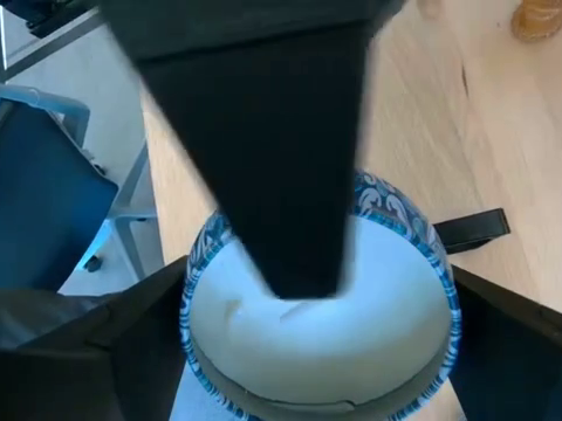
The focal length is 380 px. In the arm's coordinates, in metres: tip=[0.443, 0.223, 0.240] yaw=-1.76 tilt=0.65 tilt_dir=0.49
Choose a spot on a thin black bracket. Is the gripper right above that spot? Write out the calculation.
Thin black bracket: at (468, 232)
Where the gripper would land: (314, 273)
Error right in the image ≈ 0.042 m
Error up in the image ≈ 0.015 m
Image right, in the arm's axes = (cos(yaw), sin(yaw)) = (cos(-1.76), sin(-1.76)) = (-0.188, -0.982)
Image up, in the arm's axes = (-sin(yaw), cos(yaw)) = (0.982, -0.188)
Move = error right * image right + error up * image up = 0.042 * (-0.188, -0.982) + 0.015 * (0.982, -0.188) = (0.007, -0.044) m
Target = tip + move = (0.443, 0.223) + (0.007, -0.044) = (0.450, 0.179) m
Distance to move = sqrt(0.007^2 + (-0.044)^2) = 0.045 m
Lined up (within 0.02 m)? 0.045 >= 0.02, so no
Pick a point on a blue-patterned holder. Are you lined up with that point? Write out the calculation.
Blue-patterned holder: at (382, 206)
Where the gripper would land: (314, 273)
Error right in the image ≈ 0.025 m
Error up in the image ≈ 0.015 m
Image right, in the arm's axes = (cos(yaw), sin(yaw)) = (cos(-1.76), sin(-1.76)) = (-0.188, -0.982)
Image up, in the arm's axes = (-sin(yaw), cos(yaw)) = (0.982, -0.188)
Move = error right * image right + error up * image up = 0.025 * (-0.188, -0.982) + 0.015 * (0.982, -0.188) = (0.010, -0.027) m
Target = tip + move = (0.443, 0.223) + (0.010, -0.027) = (0.453, 0.196) m
Distance to move = sqrt(0.010^2 + (-0.027)^2) = 0.029 m
Lined up (within 0.02 m)? 0.029 >= 0.02, so no
